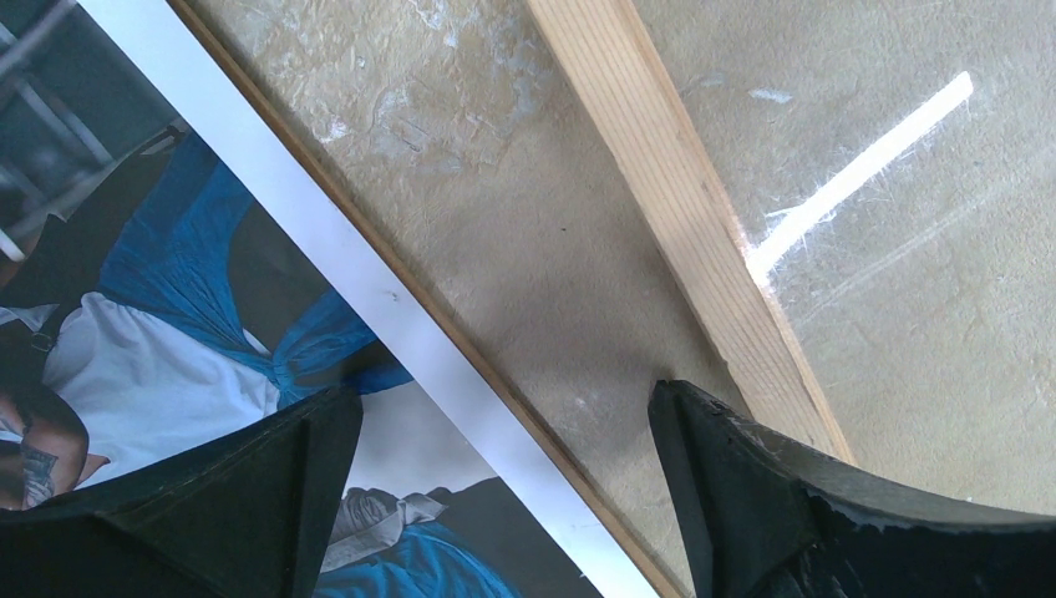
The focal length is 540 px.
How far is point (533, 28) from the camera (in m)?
0.120
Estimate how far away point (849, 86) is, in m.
0.122
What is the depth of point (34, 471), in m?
0.164
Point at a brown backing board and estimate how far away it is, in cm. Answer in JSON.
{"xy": [328, 183], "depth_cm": 13.3}
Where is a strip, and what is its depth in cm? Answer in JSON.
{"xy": [592, 30], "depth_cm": 11.4}
